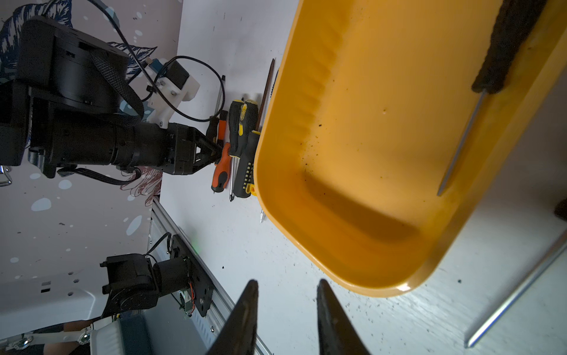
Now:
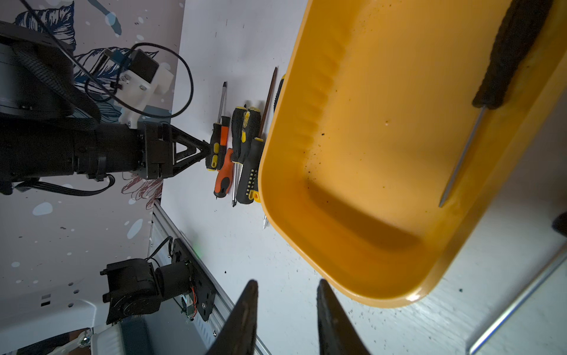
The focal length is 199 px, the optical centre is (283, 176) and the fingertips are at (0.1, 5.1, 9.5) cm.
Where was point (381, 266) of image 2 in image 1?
[378, 257]
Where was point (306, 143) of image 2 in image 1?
[303, 135]
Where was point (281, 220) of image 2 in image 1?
[278, 213]
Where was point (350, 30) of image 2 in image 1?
[347, 17]
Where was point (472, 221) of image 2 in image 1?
[469, 208]
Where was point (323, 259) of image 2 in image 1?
[319, 251]
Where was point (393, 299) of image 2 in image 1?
[389, 288]
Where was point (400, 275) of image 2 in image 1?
[397, 265]
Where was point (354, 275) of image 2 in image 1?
[350, 265]
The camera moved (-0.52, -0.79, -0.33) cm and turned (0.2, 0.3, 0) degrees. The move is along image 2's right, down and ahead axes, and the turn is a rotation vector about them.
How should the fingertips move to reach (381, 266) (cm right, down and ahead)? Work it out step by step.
Match in image 1: (378, 257)
Lens distortion: small
With the camera's turn undone = (378, 257) rotated by (-0.2, -0.3, 0) degrees = (377, 258)
Disparity in y = 258 - 266 = -8 px, too small to triangulate
Depth by eye: about 16.2 cm
Right of the camera: about 8.0 cm
Down from the camera: about 6.9 cm
From the fingertips = (right, down, depth) - fingertips = (8.0, 6.9, 16.2) - (0.1, 5.1, 9.5) = (7.9, 1.8, 6.7) cm
Would closing now pinch that exact spot? no
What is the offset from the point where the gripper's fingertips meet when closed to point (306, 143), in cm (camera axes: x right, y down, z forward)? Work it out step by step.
Match in image 1: (303, 135)
Lens distortion: small
With the camera's turn undone = (303, 135) rotated by (-0.2, -0.3, 0) degrees = (302, 136)
Disparity in y = 136 - 143 = -7 px, too small to triangulate
Depth by eye: about 22.0 cm
Right of the camera: about 2.6 cm
Down from the camera: about -3.4 cm
From the fingertips = (right, down, depth) - fingertips = (2.6, -3.4, 22.0) - (0.1, 5.1, 9.5) = (2.5, -8.5, 12.5) cm
Would closing now pinch that exact spot? no
